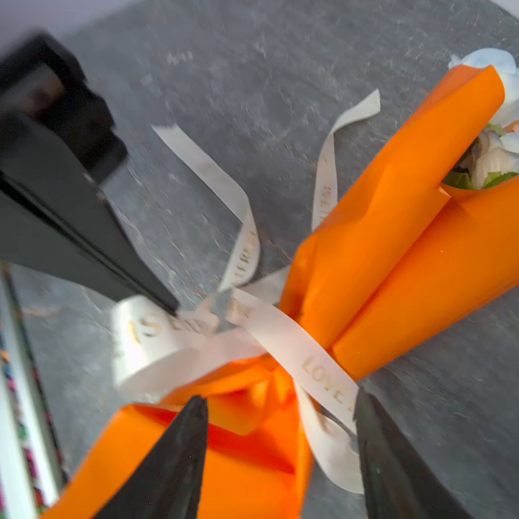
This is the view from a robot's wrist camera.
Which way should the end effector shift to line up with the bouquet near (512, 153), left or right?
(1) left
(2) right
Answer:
(2) right
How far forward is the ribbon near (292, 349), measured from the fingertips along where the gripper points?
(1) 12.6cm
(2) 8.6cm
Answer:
(2) 8.6cm
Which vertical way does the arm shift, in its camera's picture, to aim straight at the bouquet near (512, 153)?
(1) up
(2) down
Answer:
(1) up
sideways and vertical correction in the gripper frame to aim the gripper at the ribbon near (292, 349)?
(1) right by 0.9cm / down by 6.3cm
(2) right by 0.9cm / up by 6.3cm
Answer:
(1) right by 0.9cm / down by 6.3cm
